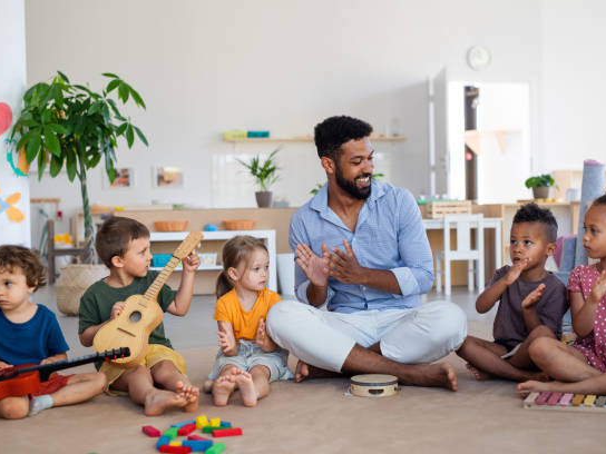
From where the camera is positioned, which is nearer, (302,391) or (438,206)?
(302,391)

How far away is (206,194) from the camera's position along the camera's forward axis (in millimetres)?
8278

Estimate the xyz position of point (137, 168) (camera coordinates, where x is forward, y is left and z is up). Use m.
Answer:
(8.15, 2.00, 0.71)

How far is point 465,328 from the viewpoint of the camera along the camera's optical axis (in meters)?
2.23

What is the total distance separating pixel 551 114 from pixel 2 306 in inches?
305

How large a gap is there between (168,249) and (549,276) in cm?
387

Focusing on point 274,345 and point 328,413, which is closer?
point 328,413

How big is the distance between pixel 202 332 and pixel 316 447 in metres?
2.18

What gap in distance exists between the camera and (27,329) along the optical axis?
220 centimetres

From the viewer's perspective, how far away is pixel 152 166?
8166 millimetres

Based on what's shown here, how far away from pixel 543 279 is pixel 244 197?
6267 millimetres

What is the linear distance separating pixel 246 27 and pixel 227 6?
347 millimetres

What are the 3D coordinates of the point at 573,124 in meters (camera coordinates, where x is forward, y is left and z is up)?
(8.49, -3.45, 1.31)

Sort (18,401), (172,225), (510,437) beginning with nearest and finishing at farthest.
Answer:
(510,437) → (18,401) → (172,225)

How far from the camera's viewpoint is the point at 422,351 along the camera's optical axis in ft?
7.29

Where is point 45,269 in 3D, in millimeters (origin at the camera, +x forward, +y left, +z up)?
(2374, 904, -150)

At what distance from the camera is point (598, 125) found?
28.0ft

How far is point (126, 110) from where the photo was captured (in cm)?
806

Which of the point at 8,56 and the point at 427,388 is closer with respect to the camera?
the point at 427,388

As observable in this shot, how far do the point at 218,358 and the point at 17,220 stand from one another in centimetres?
218

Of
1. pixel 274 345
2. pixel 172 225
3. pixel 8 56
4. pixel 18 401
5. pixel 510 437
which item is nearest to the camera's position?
pixel 510 437

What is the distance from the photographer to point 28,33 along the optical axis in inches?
320

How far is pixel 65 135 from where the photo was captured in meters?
4.23
